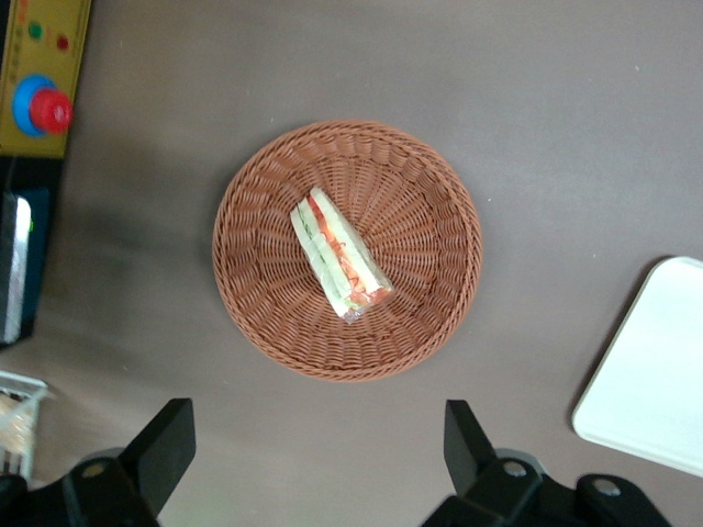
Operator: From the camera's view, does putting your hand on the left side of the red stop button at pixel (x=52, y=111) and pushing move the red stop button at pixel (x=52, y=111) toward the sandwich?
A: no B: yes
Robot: B
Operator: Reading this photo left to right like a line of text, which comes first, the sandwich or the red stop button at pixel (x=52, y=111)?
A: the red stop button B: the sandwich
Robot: A
